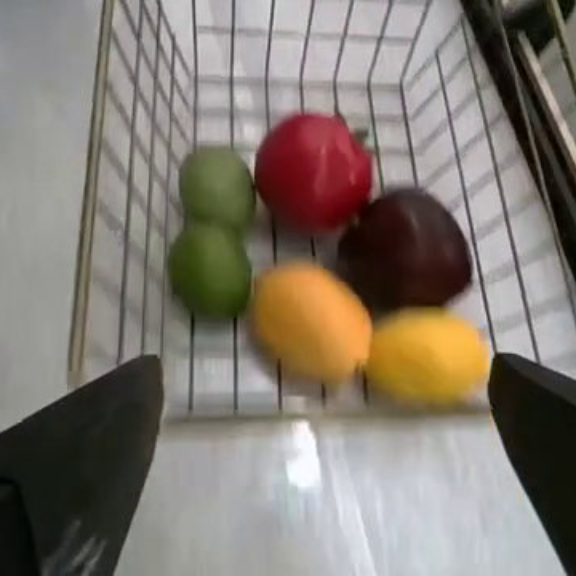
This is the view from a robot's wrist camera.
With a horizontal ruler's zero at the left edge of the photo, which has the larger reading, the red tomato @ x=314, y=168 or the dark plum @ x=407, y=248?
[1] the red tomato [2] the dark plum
2
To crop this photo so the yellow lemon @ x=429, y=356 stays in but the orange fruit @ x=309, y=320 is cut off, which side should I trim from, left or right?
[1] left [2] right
1
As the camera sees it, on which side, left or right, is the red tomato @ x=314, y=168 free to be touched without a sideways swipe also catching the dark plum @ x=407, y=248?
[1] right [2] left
2
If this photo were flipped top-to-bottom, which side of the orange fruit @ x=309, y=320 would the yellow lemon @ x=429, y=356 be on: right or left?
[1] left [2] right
2
